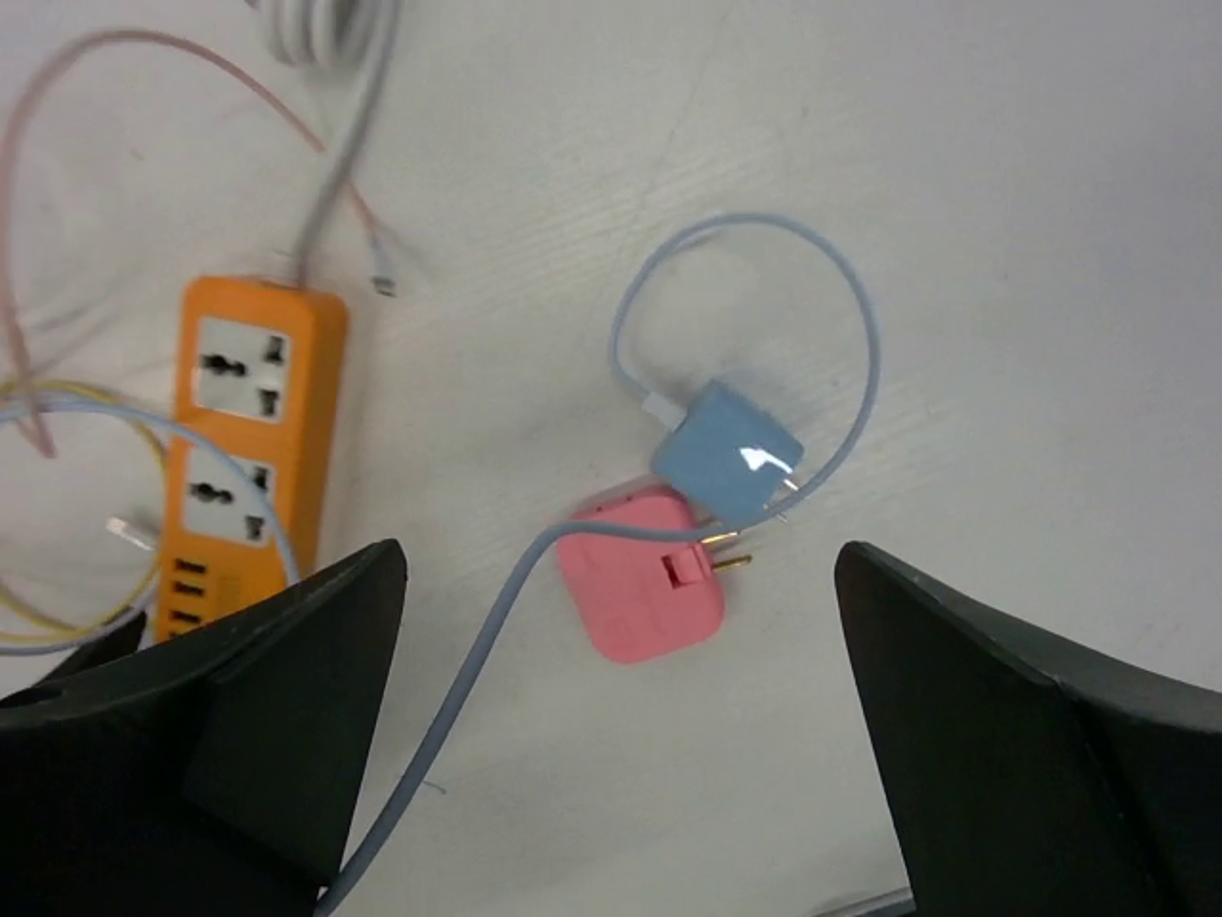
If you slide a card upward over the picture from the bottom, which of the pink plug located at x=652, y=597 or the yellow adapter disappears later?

the yellow adapter

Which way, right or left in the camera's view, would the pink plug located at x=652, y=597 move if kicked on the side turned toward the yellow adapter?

right

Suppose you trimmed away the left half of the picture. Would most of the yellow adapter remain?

no

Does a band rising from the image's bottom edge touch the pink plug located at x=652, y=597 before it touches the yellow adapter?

yes

